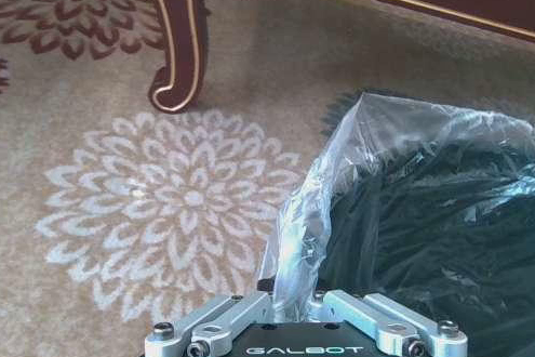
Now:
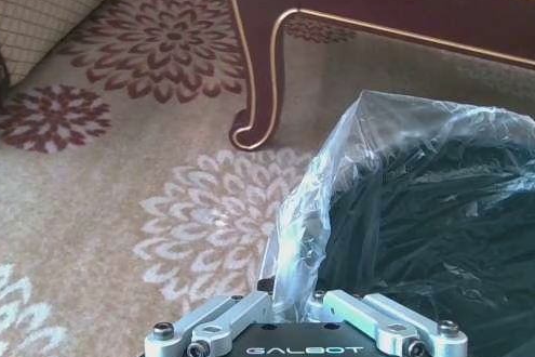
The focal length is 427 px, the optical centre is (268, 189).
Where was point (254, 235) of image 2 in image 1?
[176, 205]
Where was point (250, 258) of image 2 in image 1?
[171, 230]
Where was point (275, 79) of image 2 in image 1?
[195, 31]
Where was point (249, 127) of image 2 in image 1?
[170, 86]
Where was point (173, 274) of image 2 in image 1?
[82, 252]
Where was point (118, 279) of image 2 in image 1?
[16, 261]
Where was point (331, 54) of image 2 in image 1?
[264, 8]
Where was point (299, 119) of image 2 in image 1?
[229, 78]
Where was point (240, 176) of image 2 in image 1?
[161, 141]
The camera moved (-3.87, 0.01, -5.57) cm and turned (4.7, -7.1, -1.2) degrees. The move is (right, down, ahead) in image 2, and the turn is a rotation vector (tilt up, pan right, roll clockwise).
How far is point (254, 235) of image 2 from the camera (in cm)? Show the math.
In image 1: (176, 205)
Lens distortion: small
Without the rotation = (176, 205) rotated by (-4.7, 7.1, 1.2) degrees = (229, 238)
Parallax in x = 229 - 254 = -25 px
Pixels from centre = 229 - 268 = -39 px
Depth = (focal length * move right - pixels from centre * move ahead) / parallax = (427 * (-3.87) - (-39) * (-5.57)) / (-25) = (-1652.49 - 217.23) / (-25) = -1869.72 / (-25) = 74.8 cm
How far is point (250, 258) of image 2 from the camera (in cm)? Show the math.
In image 1: (171, 230)
Lens distortion: small
Without the rotation = (171, 230) rotated by (-4.7, 7.1, 1.2) degrees = (223, 263)
Parallax in x = 223 - 250 = -27 px
Pixels from centre = 223 - 268 = -45 px
Depth = (focal length * move right - pixels from centre * move ahead) / parallax = (427 * (-3.87) - (-45) * (-5.57)) / (-27) = (-1652.49 - 250.65) / (-27) = -1903.14 / (-27) = 70.5 cm
